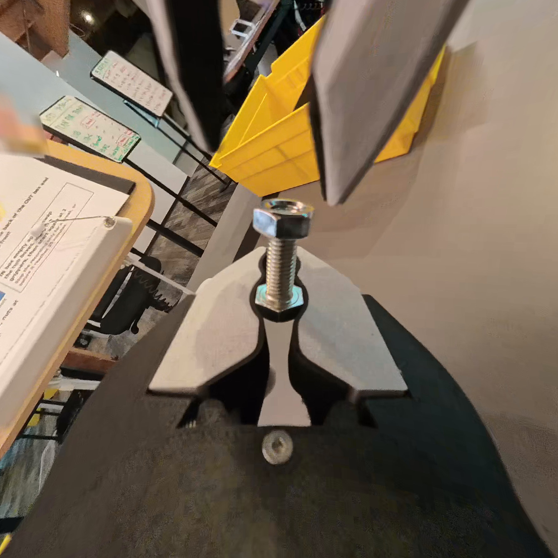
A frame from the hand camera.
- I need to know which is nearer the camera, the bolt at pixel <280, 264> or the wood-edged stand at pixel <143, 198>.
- The bolt, by the look of it.
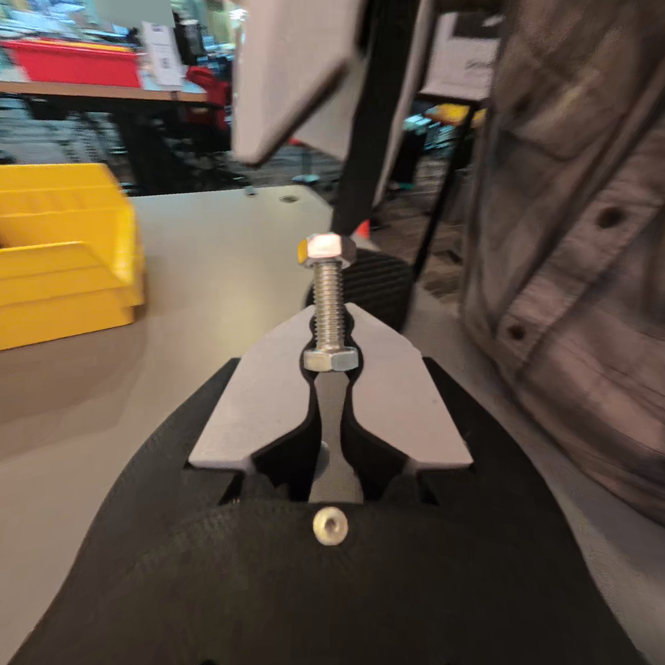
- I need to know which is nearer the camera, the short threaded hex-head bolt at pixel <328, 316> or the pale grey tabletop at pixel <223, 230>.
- The short threaded hex-head bolt, by the look of it.
